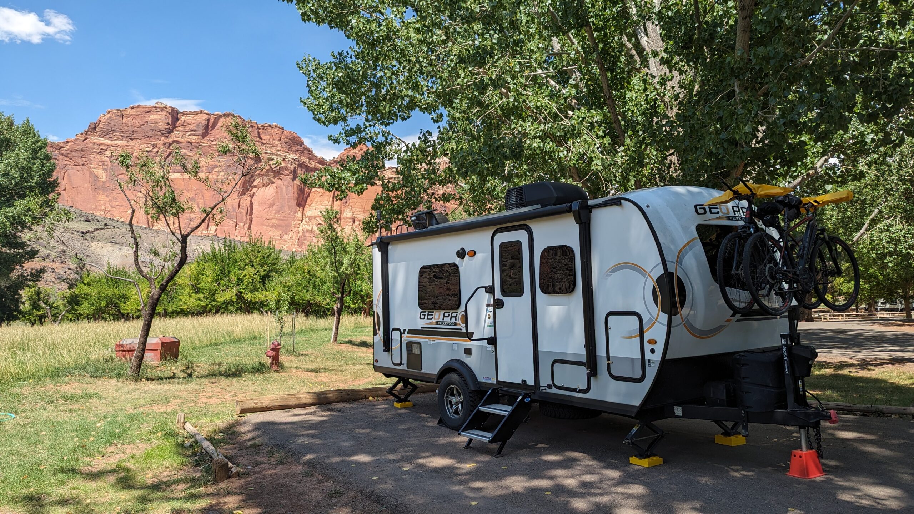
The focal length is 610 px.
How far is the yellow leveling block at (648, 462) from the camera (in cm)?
612.5
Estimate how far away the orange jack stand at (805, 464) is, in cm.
551.6
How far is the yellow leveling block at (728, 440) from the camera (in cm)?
688.3
